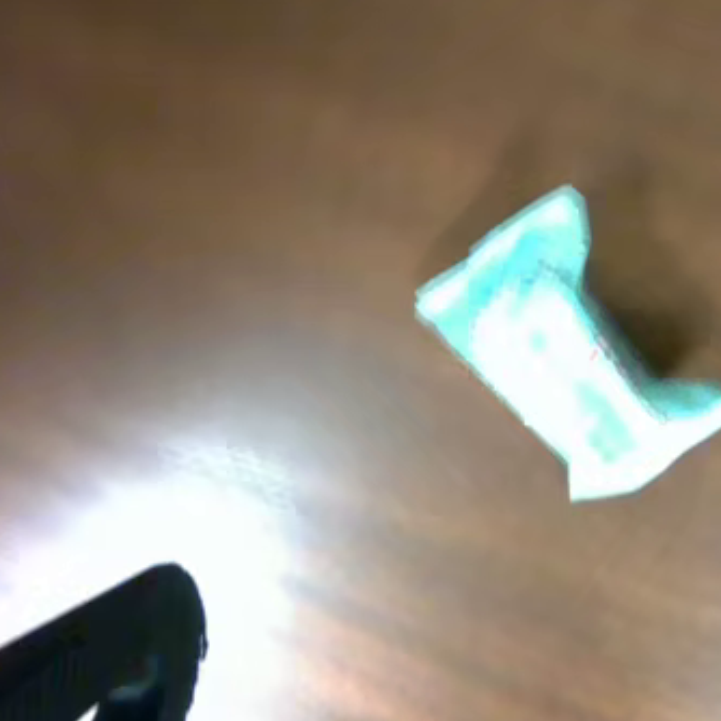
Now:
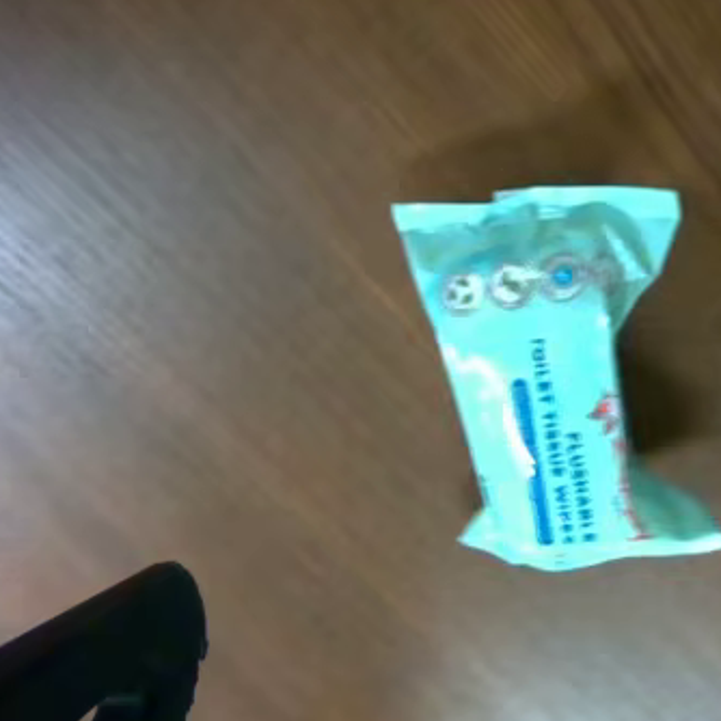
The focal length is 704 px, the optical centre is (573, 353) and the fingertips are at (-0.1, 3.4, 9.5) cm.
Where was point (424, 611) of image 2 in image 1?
[579, 565]
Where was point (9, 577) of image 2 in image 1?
[319, 662]
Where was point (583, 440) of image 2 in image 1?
[594, 381]
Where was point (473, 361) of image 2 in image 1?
[506, 374]
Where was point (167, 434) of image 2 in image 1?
[360, 523]
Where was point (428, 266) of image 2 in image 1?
[452, 328]
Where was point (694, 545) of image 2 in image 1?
[713, 411]
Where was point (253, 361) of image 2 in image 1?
[388, 450]
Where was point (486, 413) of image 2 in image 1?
[531, 402]
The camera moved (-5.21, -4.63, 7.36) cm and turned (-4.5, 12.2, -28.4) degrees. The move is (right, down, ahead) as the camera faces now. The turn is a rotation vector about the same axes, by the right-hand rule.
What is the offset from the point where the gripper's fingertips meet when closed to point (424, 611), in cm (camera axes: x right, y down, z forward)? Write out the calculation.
Match in image 1: (579, 565)
Lens distortion: small
Corrected for the turn = (579, 565) rotated by (4.5, -12.2, 28.4) degrees = (344, 455)
Disparity in y = 455 - 611 = -156 px
Pixels from centre = 455 - 353 = 102 px
Depth = (focal length × move down - pixels from centre × move ahead) / disparity = (704 × (-4.63) - 102 × 7.36) / (-156) = (-3259.52 - 750.72) / (-156) = -4010.24 / (-156) = 25.7 cm
Right of the camera = (x - centre x) × depth / focal length = (424 - 573) × 25.7 / 704 = -5.4 cm
Down from the camera = (y - centre y) × depth / focal length = (611 - 353) × 25.7 / 704 = 9.4 cm
Offset = (right, down, depth) - fingertips = (-5.4, 9.4, 25.7) - (-0.1, 3.4, 9.5) = (-5.3, 6.0, 16.2) cm
Is that point where the fingertips would close? no
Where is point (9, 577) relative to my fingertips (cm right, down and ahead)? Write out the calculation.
Match in image 1: (319, 662)
Lens distortion: small
Corrected for the turn = (319, 662) rotated by (4.5, -12.2, 28.4) degrees = (26, 424)
Disparity in y = 424 - 577 = -153 px
Pixels from centre = 424 - 353 = 71 px
Depth = (focal length × move down - pixels from centre × move ahead) / disparity = (704 × (-4.63) - 71 × 7.36) / (-153) = (-3259.52 - 522.56) / (-153) = -3782.08 / (-153) = 24.7 cm
Right of the camera ≈ -20.1 cm
Down from the camera ≈ 8.0 cm
Offset = (right, down, depth) - fingertips = (-20.1, 8.0, 24.7) - (-0.1, 3.4, 9.5) = (-20.0, 4.6, 15.2) cm
Is that point where the fingertips would close? no
